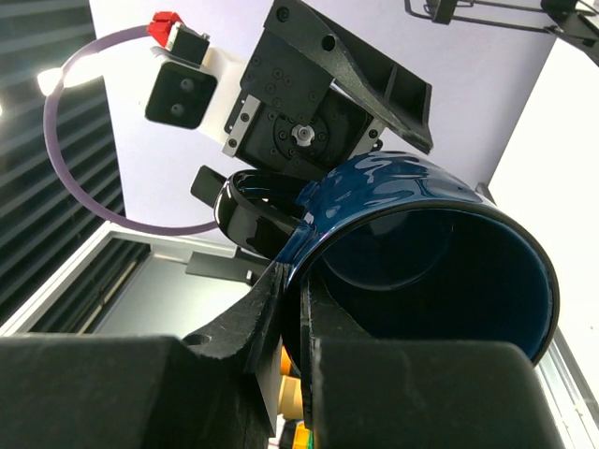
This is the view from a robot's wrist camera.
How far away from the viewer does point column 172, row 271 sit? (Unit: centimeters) approximately 342.5 centimeters
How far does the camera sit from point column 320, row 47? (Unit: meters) approximately 0.191 meters
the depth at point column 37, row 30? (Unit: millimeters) approximately 1988 millimeters
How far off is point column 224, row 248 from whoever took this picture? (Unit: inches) approximately 40.4 inches
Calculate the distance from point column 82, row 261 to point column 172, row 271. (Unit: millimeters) approximately 2643 millimeters
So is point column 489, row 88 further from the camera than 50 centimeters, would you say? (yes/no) yes
